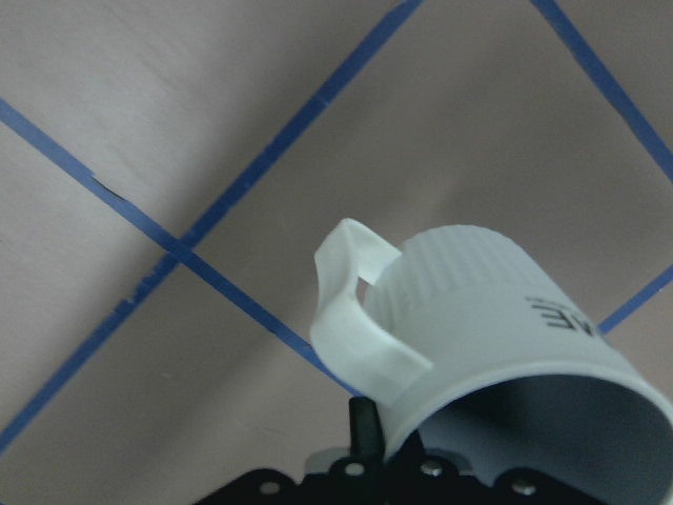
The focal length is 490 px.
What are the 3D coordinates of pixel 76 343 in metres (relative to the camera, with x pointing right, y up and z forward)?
(-0.157, -0.054, 0.287)

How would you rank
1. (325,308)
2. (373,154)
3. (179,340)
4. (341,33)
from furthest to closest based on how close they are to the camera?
(179,340), (373,154), (341,33), (325,308)

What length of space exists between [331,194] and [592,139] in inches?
5.74

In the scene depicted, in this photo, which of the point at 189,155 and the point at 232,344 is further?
the point at 232,344

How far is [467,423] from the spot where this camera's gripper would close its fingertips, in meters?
0.047

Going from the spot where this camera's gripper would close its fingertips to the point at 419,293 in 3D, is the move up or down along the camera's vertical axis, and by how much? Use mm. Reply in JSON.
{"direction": "up", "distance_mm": 46}

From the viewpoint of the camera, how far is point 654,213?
0.928 ft

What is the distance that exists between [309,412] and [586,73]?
0.254 meters

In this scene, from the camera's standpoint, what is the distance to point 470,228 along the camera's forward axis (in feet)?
0.609

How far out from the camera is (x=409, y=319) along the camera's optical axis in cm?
14.4

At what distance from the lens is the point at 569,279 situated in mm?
293

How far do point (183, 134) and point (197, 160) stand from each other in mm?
15

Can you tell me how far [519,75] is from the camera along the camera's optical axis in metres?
0.252

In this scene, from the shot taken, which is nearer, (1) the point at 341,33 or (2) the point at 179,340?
(1) the point at 341,33

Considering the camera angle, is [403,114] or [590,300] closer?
[403,114]

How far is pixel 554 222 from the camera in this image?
28.1 cm

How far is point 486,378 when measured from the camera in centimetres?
11.5

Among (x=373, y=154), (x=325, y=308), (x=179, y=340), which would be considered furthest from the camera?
(x=179, y=340)

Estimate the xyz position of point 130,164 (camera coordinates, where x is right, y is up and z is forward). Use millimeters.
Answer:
(-110, 46, 255)

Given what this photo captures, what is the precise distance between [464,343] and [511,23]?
0.190 m

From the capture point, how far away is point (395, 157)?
0.262 metres

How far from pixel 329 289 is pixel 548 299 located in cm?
6.5

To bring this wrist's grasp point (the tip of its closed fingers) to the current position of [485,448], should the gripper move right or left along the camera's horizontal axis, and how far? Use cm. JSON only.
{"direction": "right", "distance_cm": 4.1}

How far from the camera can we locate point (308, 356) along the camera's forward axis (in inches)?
11.78

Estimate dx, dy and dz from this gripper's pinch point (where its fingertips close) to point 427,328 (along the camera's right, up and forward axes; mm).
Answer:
(12, 37, -25)

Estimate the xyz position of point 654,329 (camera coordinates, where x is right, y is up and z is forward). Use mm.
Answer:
(200, -50, 310)

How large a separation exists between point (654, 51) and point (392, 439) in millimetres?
248
